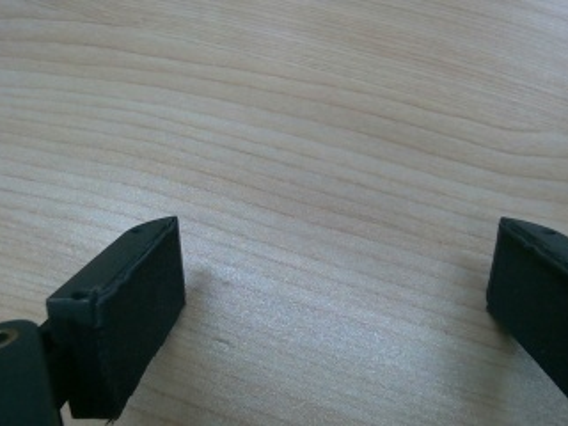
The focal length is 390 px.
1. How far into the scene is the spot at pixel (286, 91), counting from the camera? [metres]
0.138 m
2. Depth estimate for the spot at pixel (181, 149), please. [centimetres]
12.8 cm
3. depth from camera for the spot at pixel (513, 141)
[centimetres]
12.4 cm
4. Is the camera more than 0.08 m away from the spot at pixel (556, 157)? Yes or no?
Yes
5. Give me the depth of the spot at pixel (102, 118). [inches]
5.3 in
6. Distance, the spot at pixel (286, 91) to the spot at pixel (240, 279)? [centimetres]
7.1 cm
